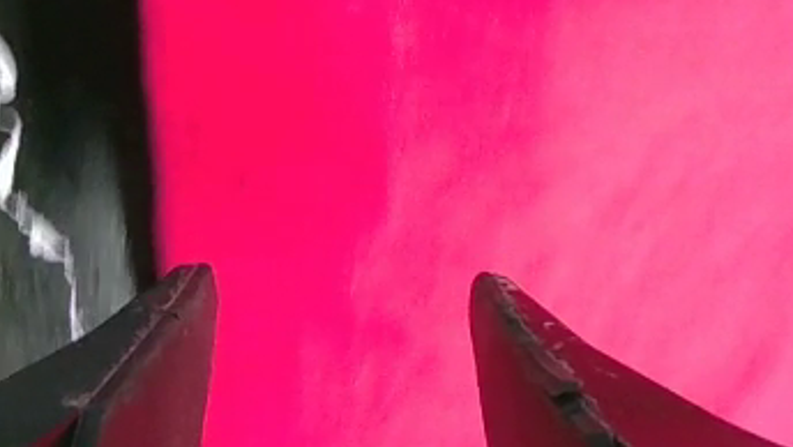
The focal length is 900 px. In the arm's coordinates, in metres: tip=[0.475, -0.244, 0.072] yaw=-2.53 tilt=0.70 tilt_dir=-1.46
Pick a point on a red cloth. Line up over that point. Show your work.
Red cloth: at (701, 125)
Going straight down, the gripper lands at: (287, 235)
Gap right in the picture ≈ 0.098 m
Gap up in the picture ≈ 0.016 m
Picture right, in the arm's axes = (cos(yaw), sin(yaw)) = (cos(-2.53), sin(-2.53)) = (-0.819, -0.574)
Picture up, in the arm's axes = (-sin(yaw), cos(yaw)) = (0.574, -0.819)
Move = gap right · picture right + gap up · picture up = 0.098 · (-0.819, -0.574) + 0.016 · (0.574, -0.819) = (-0.071, -0.069) m
Goal = tip + move = (0.475, -0.244) + (-0.071, -0.069) = (0.404, -0.313) m
Distance to move = √((-0.071)² + (-0.069)²) = 0.099 m
Lined up before moving (within 0.02 m)? 0.099 ≥ 0.02, so no
